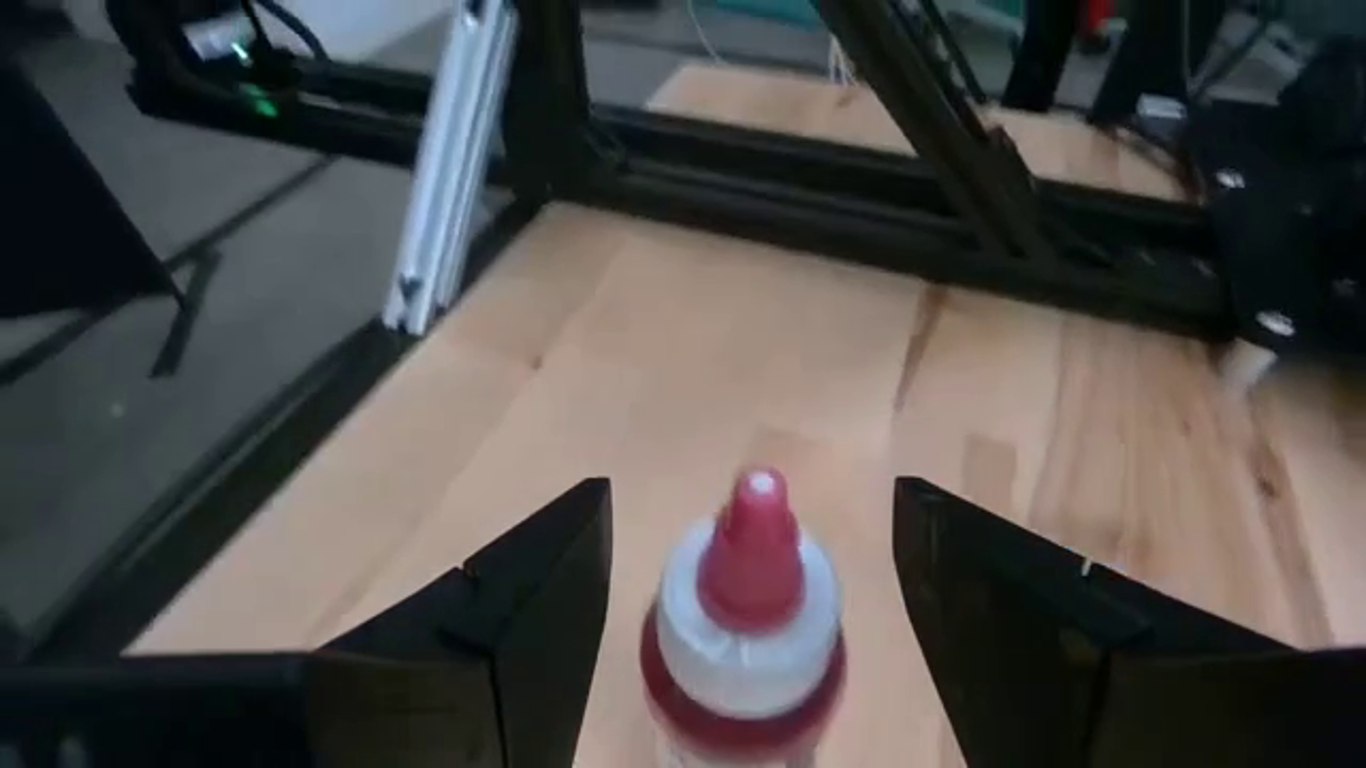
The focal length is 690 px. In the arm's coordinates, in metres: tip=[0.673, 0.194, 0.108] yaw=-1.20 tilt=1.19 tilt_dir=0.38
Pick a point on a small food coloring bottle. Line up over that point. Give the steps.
Small food coloring bottle: pixel (743, 619)
Spot straight below the gripper: (740, 752)
Error right in the image ≈ -0.003 m
Error up in the image ≈ -0.019 m (measured in the arm's xy plane; from this camera angle, the point appears above the landing spot)
Image right, in the arm's axes = (cos(yaw), sin(yaw)) = (cos(-1.20), sin(-1.20)) = (0.362, -0.932)
Image up, in the arm's axes = (-sin(yaw), cos(yaw)) = (0.932, 0.362)
Move = error right * image right + error up * image up = -0.003 * (0.362, -0.932) + (-0.019) * (0.932, 0.362) = (-0.019, -0.004) m
Goal = tip + move = (0.673, 0.194) + (-0.019, -0.004) = (0.654, 0.190) m
Length of the move = sqrt((-0.019)^2 + (-0.004)^2) = 0.019 m
Lined up before moving (within 0.02 m)? 0.019 < 0.02, so yes
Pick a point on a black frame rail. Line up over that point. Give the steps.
Black frame rail: pixel (707, 182)
Spot straight below the gripper: (740, 752)
Error right in the image ≈ -0.005 m
Error up in the image ≈ 0.255 m
Image right, in the arm's axes = (cos(yaw), sin(yaw)) = (cos(-1.20), sin(-1.20)) = (0.362, -0.932)
Image up, in the arm's axes = (-sin(yaw), cos(yaw)) = (0.932, 0.362)
Move = error right * image right + error up * image up = -0.005 * (0.362, -0.932) + 0.255 * (0.932, 0.362) = (0.236, 0.097) m
Goal = tip + move = (0.673, 0.194) + (0.236, 0.097) = (0.909, 0.291) m
Length of the move = sqrt(0.236^2 + 0.097^2) = 0.255 m
Lined up before moving (within 0.02 m)? 0.255 >= 0.02, so no
